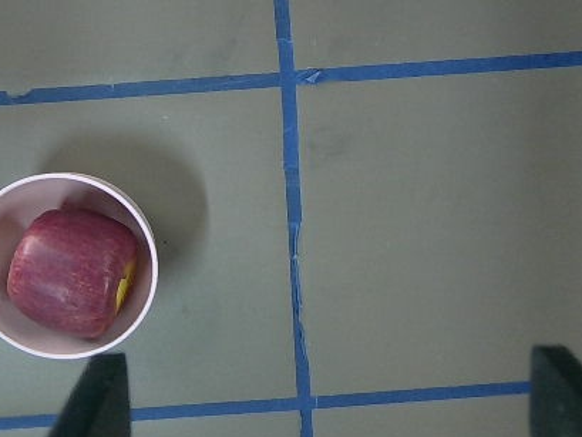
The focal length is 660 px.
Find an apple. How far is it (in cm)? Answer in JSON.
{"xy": [74, 272], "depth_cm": 39.0}
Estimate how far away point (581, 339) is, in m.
0.479
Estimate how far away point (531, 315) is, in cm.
47.5
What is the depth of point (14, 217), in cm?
43.7
